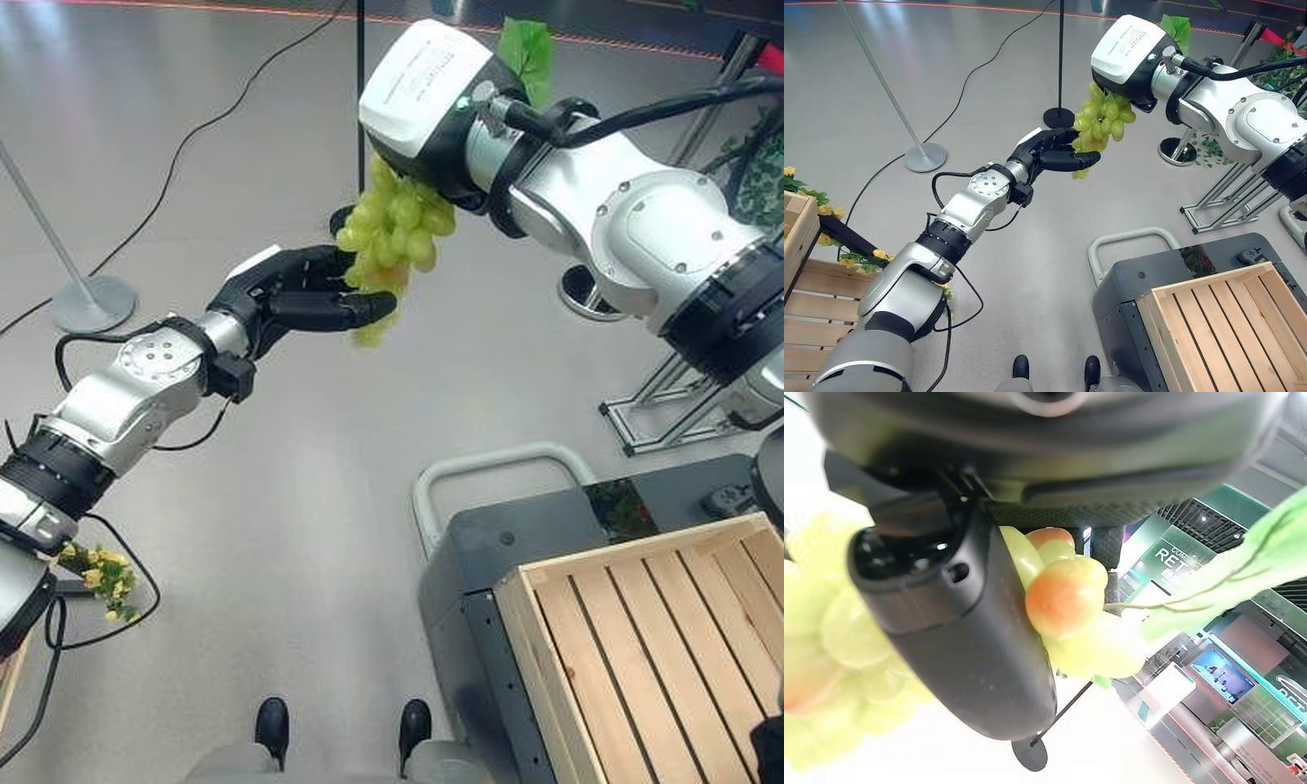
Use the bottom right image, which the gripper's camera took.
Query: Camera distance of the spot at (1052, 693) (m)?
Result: 0.090
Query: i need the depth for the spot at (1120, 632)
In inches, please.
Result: 3.1
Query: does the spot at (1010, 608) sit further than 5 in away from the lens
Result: No
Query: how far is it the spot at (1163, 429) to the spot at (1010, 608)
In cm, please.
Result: 4.9
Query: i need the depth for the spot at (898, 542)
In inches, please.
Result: 2.2
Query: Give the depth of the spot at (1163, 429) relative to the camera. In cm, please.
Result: 4.1
